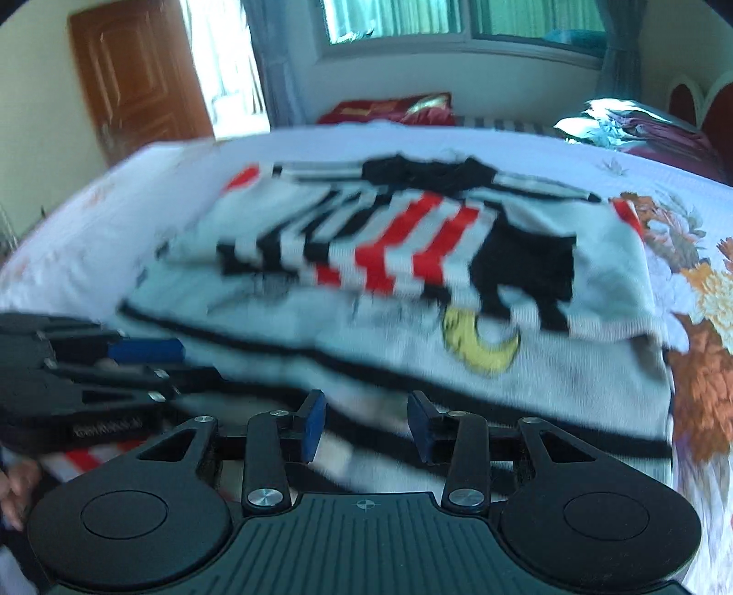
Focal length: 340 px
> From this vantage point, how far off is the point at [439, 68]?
1.41 m
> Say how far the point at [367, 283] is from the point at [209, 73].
4.31 m
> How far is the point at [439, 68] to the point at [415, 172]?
1.58 m
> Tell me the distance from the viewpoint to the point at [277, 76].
1.51 m
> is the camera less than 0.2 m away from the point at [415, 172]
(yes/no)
No
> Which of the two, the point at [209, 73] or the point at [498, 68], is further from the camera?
The point at [209, 73]
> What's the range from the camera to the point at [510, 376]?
0.17 m
